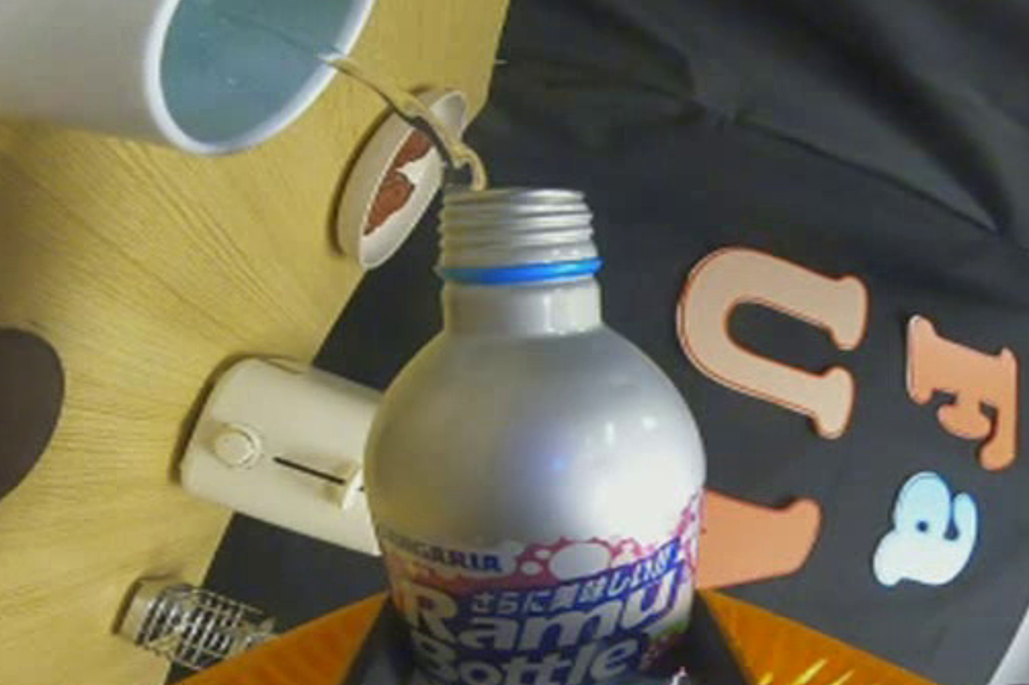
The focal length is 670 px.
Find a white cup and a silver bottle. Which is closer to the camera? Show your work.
White cup: at (132, 17), depth ≈ 7.8 cm
Silver bottle: at (533, 448), depth ≈ 10.2 cm
Comparison: 7.8 < 10.2
Closer to the camera: white cup
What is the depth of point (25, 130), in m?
0.151
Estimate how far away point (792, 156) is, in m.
0.855
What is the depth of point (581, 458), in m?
0.103
